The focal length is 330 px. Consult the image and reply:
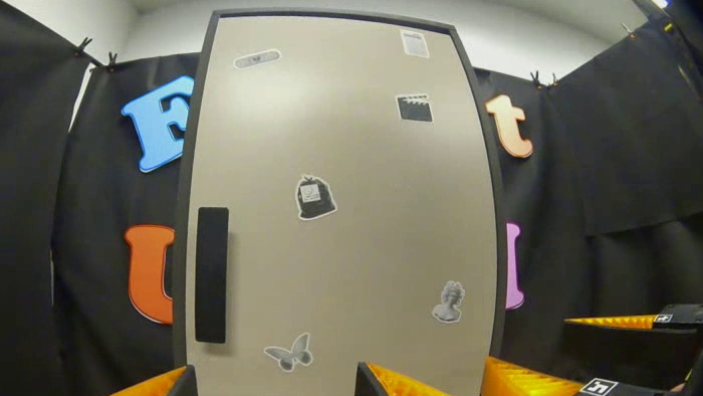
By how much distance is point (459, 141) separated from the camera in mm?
375

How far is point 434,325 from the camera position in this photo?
312 millimetres

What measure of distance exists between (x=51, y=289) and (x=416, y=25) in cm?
107.6

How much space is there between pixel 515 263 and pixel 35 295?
1355 millimetres

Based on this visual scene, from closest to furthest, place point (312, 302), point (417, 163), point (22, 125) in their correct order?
point (312, 302), point (417, 163), point (22, 125)

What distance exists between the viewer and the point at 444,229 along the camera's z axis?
341mm

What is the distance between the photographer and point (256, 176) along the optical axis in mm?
320

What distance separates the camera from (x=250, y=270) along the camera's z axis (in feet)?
0.967

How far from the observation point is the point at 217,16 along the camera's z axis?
1.207ft

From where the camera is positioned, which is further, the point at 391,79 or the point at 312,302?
the point at 391,79

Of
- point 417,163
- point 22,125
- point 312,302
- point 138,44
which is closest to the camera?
point 312,302

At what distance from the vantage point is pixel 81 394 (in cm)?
49.6

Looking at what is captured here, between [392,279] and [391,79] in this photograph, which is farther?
[391,79]

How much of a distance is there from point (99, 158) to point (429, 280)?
919mm

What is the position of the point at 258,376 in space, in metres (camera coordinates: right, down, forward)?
(-0.086, 0.204, 0.268)

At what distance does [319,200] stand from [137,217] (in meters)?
0.640

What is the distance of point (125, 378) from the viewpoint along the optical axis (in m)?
0.556

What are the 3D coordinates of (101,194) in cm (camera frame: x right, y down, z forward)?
(-67.3, -2.9, 68.7)

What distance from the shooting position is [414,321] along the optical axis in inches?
12.20

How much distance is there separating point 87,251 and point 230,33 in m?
0.726

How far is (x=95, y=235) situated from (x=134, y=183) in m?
0.197

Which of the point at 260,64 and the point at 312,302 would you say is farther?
the point at 260,64

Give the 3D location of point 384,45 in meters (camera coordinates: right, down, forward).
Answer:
(0.055, -0.237, 0.398)
